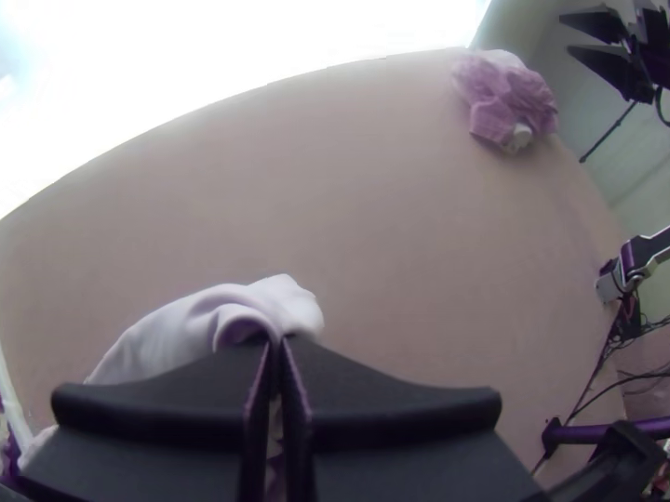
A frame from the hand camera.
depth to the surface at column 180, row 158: 16.1 in
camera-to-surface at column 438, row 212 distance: 18.2 in
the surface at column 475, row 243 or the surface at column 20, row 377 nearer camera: the surface at column 20, row 377
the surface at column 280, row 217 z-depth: 15.8 in
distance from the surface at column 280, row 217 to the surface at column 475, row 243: 11.4 in
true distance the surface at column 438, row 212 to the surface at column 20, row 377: 24.8 in
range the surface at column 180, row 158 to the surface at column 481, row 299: 18.6 in
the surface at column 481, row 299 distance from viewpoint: 16.4 in
